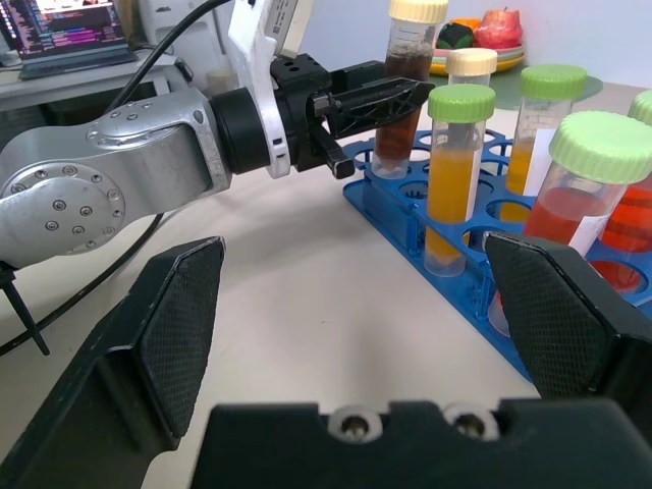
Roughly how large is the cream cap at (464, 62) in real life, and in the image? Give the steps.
True size ≈ 3.5 cm
Edges: (446, 62), (496, 62)
Size in pixels = 496 - 446 = 50 px
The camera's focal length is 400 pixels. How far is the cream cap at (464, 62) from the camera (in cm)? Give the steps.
Distance from the camera = focal length * true size / size in pixels = 400 * 3.5 / 50 = 28.0 cm
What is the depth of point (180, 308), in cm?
7.4
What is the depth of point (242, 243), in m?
0.314
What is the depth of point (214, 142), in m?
0.213
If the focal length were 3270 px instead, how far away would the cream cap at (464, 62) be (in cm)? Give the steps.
Distance from the camera = focal length * true size / size in pixels = 3270 * 3.5 / 50 = 228.9 cm
